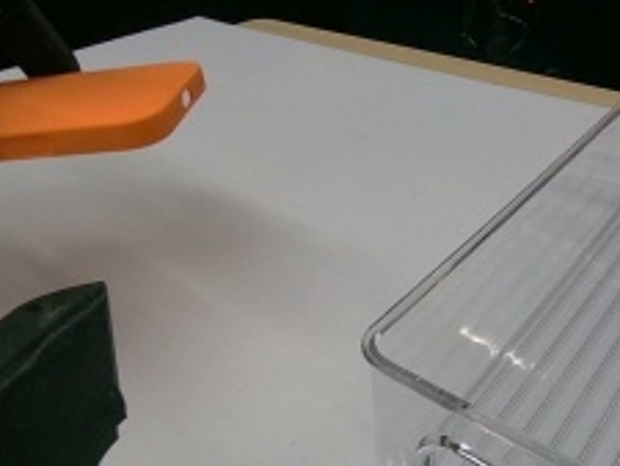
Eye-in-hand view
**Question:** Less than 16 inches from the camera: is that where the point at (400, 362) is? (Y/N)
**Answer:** Y.

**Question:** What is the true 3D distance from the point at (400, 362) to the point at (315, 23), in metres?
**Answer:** 1.667 metres.

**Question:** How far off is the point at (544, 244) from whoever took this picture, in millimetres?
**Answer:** 235 millimetres.

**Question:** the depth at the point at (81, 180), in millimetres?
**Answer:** 402 millimetres.

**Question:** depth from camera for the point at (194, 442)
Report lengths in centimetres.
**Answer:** 21.8 centimetres.

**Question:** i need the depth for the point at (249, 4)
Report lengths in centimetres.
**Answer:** 152.5 centimetres.

